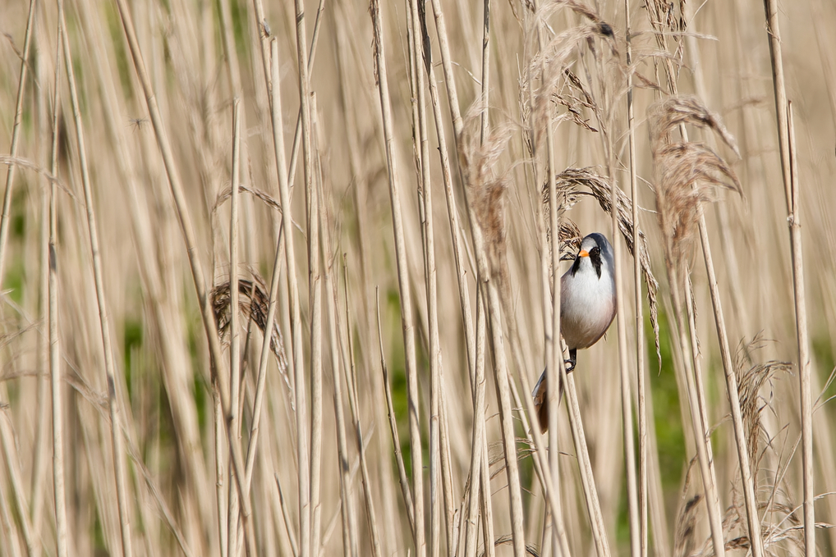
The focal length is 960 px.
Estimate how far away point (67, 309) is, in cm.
99.3
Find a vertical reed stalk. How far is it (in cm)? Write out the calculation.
Position in the image: (99, 300)
Opposite edges: (62, 4), (129, 555)
Size in the image = √((129 − 62)² + (555 − 4)²) = 555 px
Physical size ≈ 42.0 cm
Distance = focal length × physical size / size in the image = 960 × 42.0 / 555 = 72.6 cm
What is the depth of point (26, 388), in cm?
105.5
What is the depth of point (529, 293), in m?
1.01
